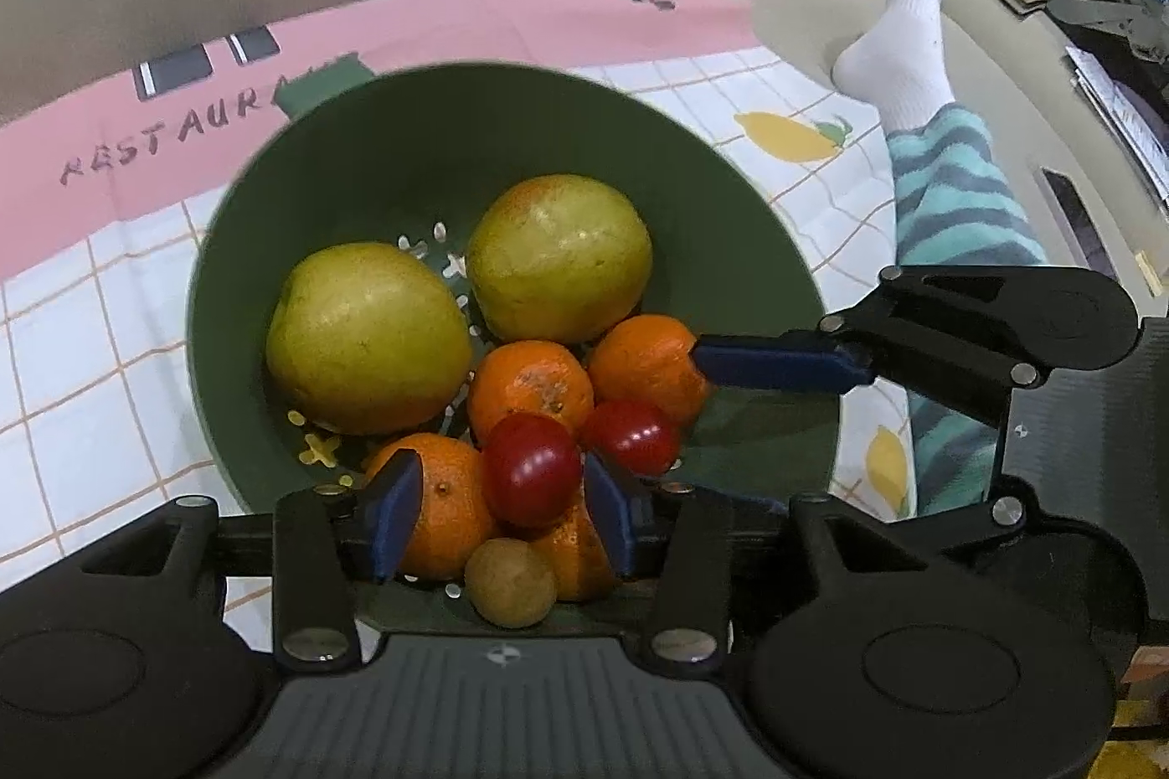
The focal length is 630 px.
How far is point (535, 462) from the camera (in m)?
0.173
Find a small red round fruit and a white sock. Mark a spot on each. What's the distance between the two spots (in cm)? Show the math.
Small red round fruit: pixel (529, 459), depth ≈ 17.3 cm
White sock: pixel (892, 69), depth ≈ 40.5 cm
Difference in the image plane ≈ 38.7 cm
Depth difference = 40.5 - 17.3 = 23.2 cm
Total distance = sqrt(difference in the image plane^2 + depth difference^2) = sqrt(38.7^2 + 23.2^2) = 45.1 cm
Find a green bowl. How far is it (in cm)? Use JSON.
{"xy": [394, 157], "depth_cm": 21.9}
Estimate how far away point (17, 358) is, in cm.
20.0
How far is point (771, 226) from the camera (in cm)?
21.1
